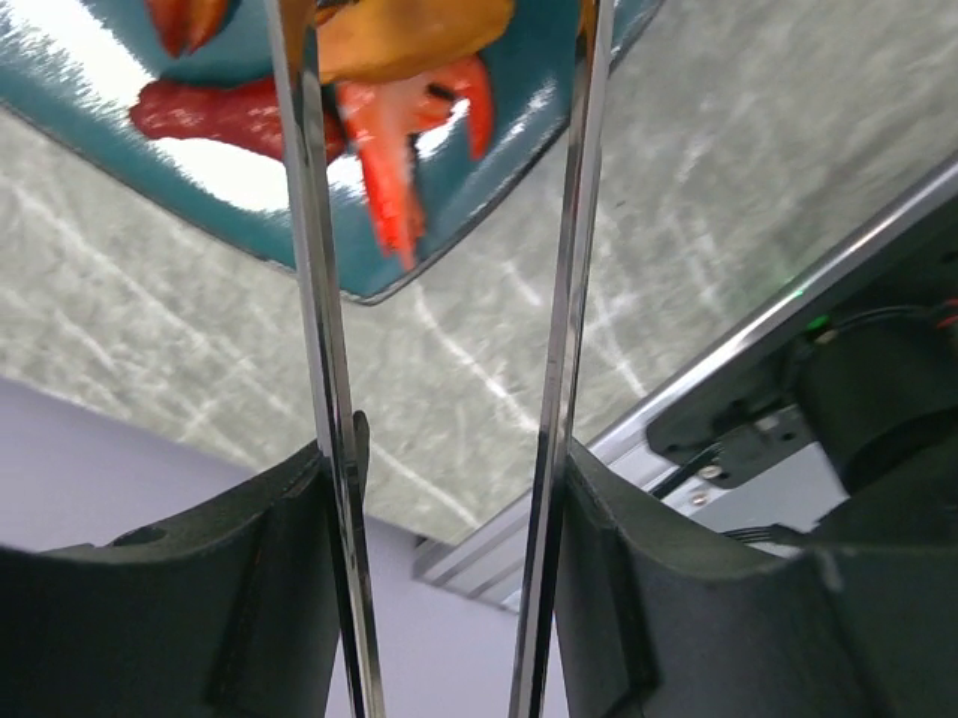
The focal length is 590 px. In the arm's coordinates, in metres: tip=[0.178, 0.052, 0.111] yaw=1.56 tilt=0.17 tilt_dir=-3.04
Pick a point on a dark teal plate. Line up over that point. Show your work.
Dark teal plate: pixel (81, 59)
Spot straight below the gripper: (470, 230)
Offset right in the image: about -0.117 m
Offset up in the image: about 0.066 m
Image right, in the arm's axes = (cos(yaw), sin(yaw)) = (cos(1.56), sin(1.56)) = (0.011, 1.000)
Image up, in the arm's axes = (-sin(yaw), cos(yaw)) = (-1.000, 0.011)
Move = offset right * image right + offset up * image up = -0.117 * (0.011, 1.000) + 0.066 * (-1.000, 0.011) = (-0.067, -0.116) m
Target = tip + move = (0.178, 0.052) + (-0.067, -0.116) = (0.111, -0.064) m
Length of the move = sqrt((-0.067)^2 + (-0.116)^2) = 0.134 m
Lined up already (within 0.02 m)? 0.134 >= 0.02, so no
